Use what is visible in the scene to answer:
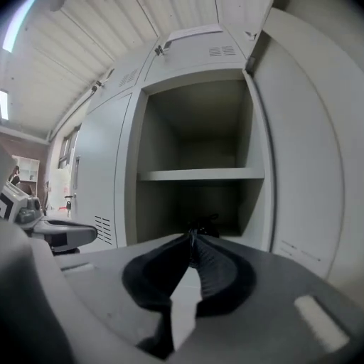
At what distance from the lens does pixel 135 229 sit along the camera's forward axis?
213 mm

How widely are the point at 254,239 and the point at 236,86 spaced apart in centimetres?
38.1

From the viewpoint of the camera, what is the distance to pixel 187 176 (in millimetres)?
218

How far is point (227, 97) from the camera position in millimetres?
237

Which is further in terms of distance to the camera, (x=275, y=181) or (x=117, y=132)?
(x=117, y=132)

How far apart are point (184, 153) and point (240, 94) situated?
0.393 meters

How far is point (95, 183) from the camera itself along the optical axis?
0.235 metres

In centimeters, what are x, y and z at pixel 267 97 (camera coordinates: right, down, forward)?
(13.2, -13.5, 11.2)

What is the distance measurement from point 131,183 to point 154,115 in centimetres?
22.4

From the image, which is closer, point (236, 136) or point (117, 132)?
point (117, 132)

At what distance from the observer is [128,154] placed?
8.16 inches

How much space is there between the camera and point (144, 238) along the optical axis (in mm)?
253

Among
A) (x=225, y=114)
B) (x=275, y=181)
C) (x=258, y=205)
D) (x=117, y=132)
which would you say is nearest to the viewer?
(x=275, y=181)

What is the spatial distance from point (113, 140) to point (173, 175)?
166 mm

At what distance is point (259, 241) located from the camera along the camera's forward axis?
17.3 centimetres

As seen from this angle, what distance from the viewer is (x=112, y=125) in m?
0.235

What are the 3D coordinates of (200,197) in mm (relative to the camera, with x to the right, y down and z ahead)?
(93, 80, 547)
